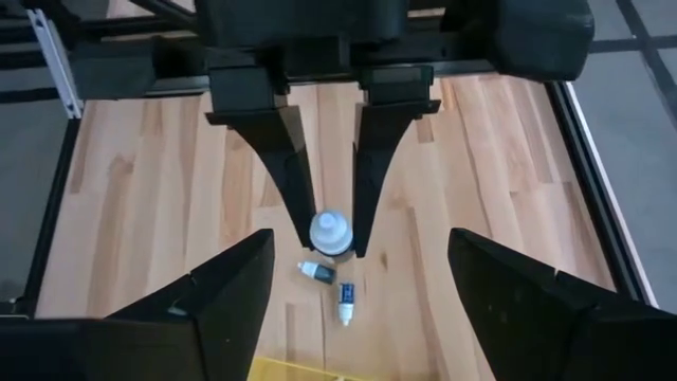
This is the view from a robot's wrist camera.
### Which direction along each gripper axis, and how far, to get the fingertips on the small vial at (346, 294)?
right 0.1 cm; down 20.6 cm; forward 24.3 cm

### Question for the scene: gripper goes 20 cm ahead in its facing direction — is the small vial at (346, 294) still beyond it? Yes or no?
yes

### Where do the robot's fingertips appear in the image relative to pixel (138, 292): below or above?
above

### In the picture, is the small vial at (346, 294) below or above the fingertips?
below

